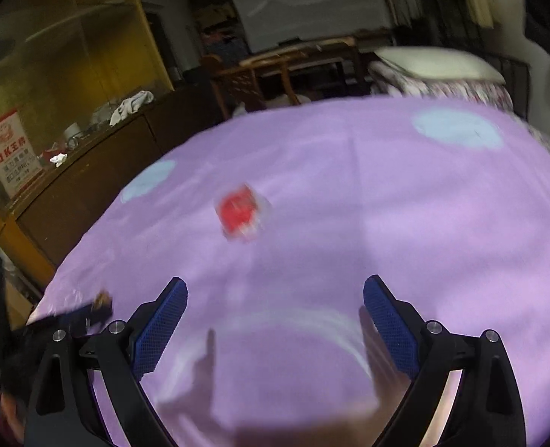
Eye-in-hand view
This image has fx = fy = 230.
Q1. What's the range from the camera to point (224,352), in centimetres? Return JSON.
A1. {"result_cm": 13.9}

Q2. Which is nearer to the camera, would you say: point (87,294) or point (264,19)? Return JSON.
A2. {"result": "point (87,294)"}

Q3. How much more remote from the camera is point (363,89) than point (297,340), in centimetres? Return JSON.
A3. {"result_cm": 129.1}

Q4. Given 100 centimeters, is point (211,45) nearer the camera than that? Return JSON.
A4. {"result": false}

